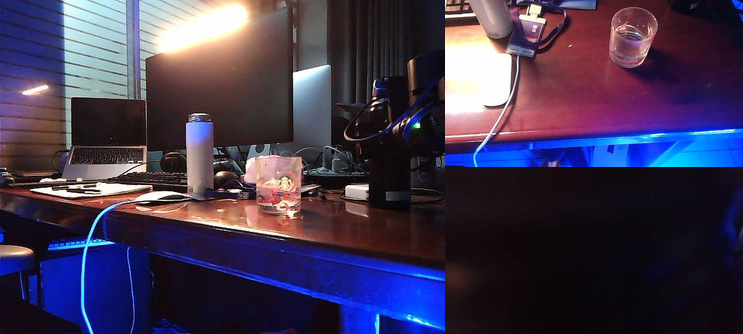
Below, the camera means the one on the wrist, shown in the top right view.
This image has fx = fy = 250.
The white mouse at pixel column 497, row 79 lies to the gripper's left.
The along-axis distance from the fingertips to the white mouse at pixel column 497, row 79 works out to 0.342 m.
